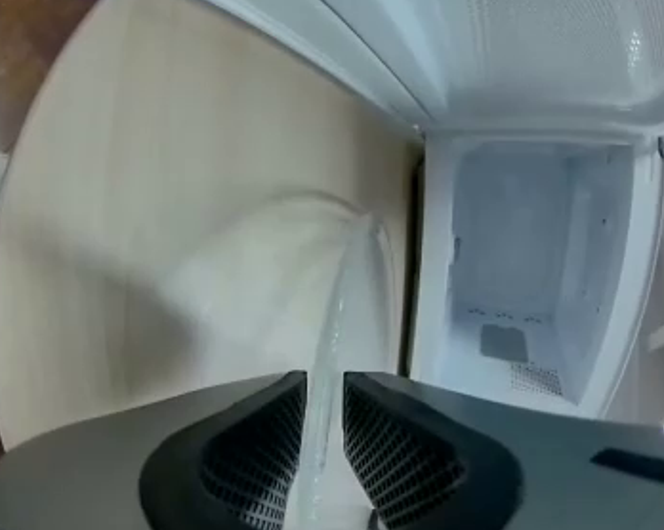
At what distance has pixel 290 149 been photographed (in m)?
0.12

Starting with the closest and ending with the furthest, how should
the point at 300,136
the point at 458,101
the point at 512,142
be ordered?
the point at 300,136 < the point at 458,101 < the point at 512,142

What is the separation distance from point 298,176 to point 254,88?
46 mm

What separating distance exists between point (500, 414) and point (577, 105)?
0.728 feet

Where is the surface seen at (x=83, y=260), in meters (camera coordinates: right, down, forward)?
(-0.064, 0.000, 0.060)

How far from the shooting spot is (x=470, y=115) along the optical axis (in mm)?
203

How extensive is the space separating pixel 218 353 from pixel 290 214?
69mm

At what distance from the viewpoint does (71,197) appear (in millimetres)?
55

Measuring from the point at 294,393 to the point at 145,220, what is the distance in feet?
0.25

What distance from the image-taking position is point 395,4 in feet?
0.25

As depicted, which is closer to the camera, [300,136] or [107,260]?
[107,260]

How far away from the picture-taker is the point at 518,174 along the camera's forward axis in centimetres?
43.8

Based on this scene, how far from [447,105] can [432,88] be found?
0.04m

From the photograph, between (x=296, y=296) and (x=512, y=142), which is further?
(x=512, y=142)

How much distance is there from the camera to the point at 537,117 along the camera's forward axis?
0.612 ft

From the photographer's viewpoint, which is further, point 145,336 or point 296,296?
point 296,296

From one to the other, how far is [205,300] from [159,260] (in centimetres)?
2.3

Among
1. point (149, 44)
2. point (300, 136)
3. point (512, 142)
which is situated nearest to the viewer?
point (149, 44)

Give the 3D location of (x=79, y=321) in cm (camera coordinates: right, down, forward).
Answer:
(-6.6, 1.6, 6.1)

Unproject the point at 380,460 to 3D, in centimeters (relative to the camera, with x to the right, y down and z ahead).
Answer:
(1.6, 6.5, 8.6)

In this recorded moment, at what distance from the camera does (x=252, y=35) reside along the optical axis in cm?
9.0

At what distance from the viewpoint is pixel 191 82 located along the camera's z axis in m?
0.08

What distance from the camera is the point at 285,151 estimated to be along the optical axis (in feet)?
0.40
